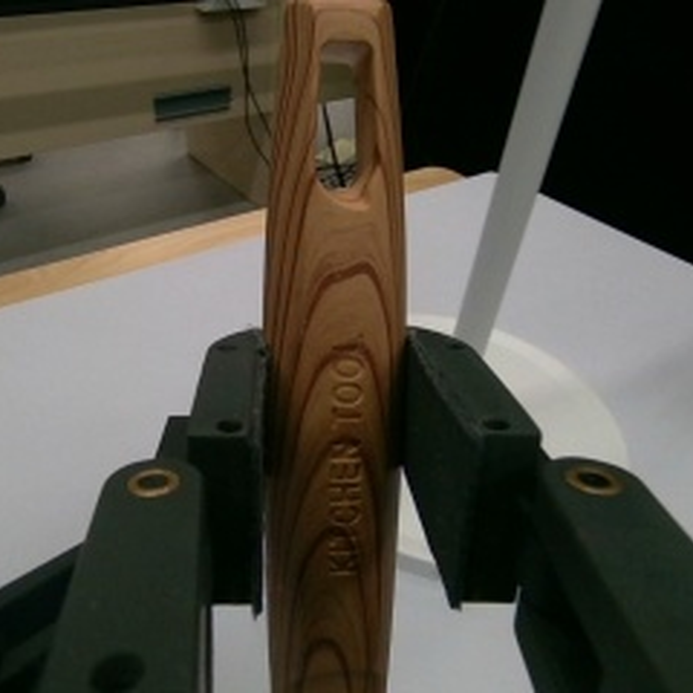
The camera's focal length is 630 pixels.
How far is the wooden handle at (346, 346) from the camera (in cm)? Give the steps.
Physical size ≈ 2.1 cm
Endpoints: (269, 346), (402, 346)
Size in the image = 402 - 269 = 133 px
Depth = focal length · physical size / size in the image = 630 · 2.1 / 133 = 9.9 cm
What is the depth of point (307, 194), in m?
0.095
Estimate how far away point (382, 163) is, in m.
0.096
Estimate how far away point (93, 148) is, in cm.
228.0
